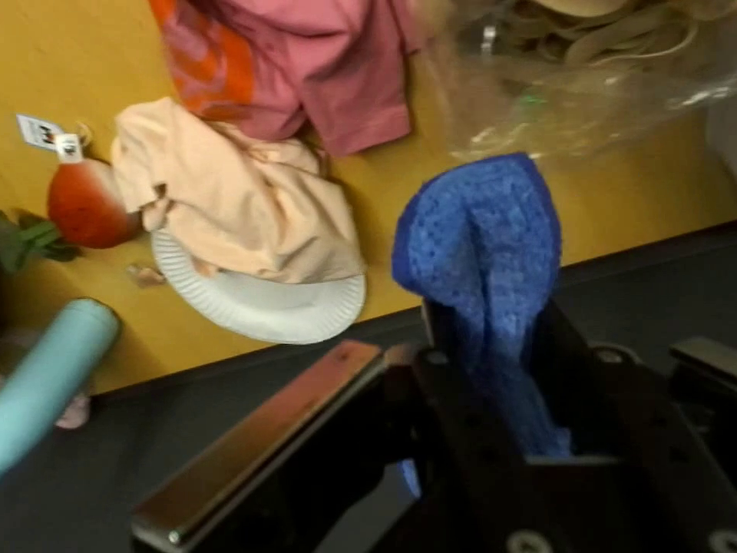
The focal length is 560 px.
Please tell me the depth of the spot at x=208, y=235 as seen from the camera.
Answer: 0.484 m
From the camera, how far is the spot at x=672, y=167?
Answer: 0.435 m
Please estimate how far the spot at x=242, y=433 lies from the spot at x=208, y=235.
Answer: 0.405 m
